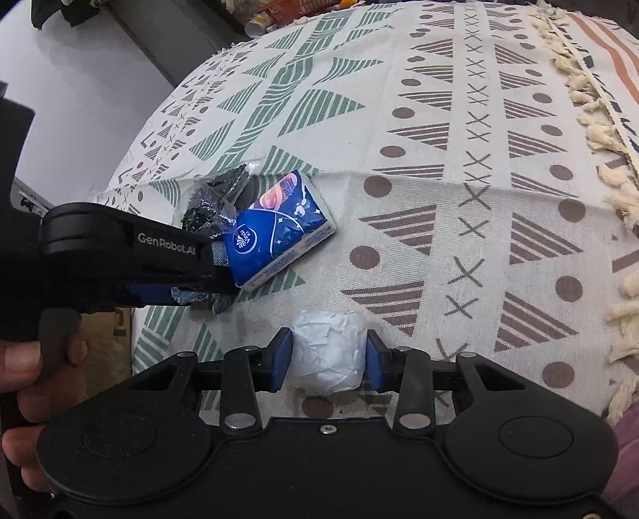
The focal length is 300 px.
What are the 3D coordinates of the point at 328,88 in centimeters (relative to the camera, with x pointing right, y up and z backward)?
(0.1, 17.1, -25.6)

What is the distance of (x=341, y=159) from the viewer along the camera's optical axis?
0.682ft

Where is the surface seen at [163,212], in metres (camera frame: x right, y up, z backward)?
(-0.188, 0.058, -0.301)

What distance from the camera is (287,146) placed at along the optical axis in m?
0.235

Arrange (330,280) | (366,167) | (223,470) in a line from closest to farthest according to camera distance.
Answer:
(223,470), (330,280), (366,167)

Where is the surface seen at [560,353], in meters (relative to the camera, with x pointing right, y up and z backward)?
(0.112, -0.044, -0.107)

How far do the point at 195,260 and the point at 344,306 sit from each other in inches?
3.31

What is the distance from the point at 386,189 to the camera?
0.590 feet

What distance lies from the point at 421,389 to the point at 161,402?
65 mm

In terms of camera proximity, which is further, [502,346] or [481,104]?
[481,104]

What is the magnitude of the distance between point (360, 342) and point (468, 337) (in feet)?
0.182

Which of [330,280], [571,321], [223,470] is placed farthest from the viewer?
[330,280]

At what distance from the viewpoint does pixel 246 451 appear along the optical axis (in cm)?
4.8

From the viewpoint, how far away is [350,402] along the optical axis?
0.466 feet

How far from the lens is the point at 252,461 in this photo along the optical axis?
45 mm

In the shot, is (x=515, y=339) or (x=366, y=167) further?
(x=366, y=167)

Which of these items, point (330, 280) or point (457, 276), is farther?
point (330, 280)

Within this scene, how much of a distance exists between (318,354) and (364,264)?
0.219 ft

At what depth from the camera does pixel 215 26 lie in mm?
547

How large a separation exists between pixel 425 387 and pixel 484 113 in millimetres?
211

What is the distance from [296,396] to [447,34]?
377 millimetres

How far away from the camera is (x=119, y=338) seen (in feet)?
0.726

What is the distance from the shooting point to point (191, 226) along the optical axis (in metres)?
0.202
